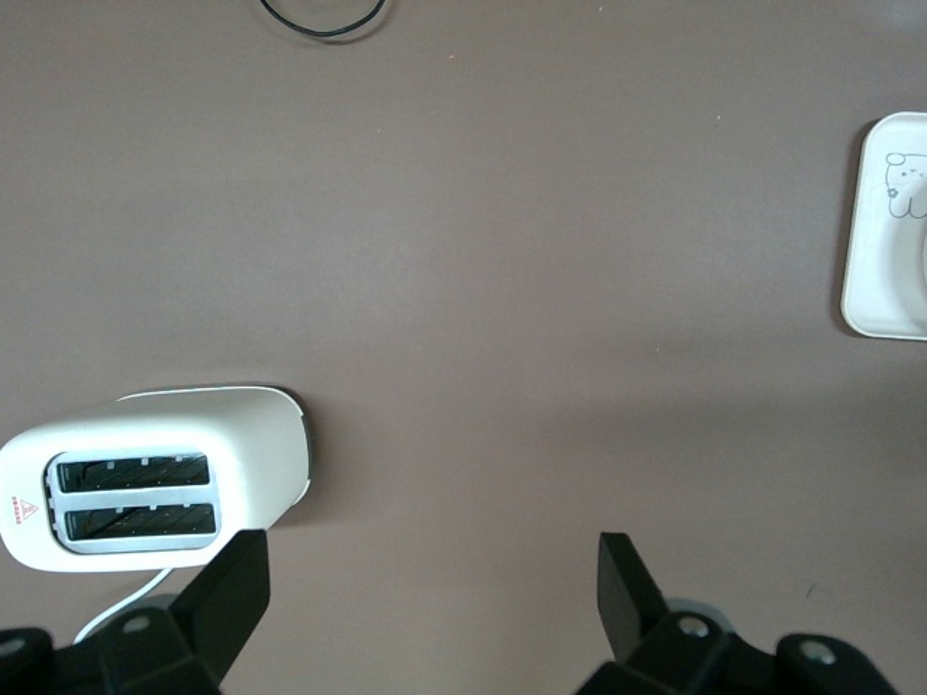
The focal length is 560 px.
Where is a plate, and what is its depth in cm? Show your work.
Pixel: (887, 259)
Endpoints: (884, 119), (884, 336)
Span in pixels = 336 − 119 = 217 px
Physical span ≈ 21.7 cm
Depth = focal length × physical span / span in pixels = 560 × 21.7 / 217 = 56.0 cm
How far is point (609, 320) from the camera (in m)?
0.590
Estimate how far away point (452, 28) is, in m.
0.567
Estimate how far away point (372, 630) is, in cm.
63.1
